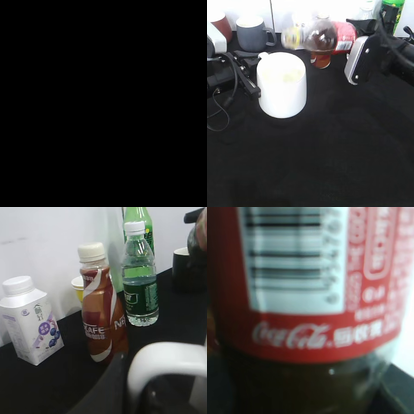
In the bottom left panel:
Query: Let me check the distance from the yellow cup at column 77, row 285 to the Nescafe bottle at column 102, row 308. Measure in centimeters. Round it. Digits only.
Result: 13
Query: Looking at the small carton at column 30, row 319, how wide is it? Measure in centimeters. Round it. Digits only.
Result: 7
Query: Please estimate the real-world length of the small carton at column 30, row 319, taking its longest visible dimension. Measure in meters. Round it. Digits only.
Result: 0.13
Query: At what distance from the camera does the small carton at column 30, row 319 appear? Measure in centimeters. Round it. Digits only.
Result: 31
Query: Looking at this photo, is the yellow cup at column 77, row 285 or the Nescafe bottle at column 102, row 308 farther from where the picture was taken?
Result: yellow cup
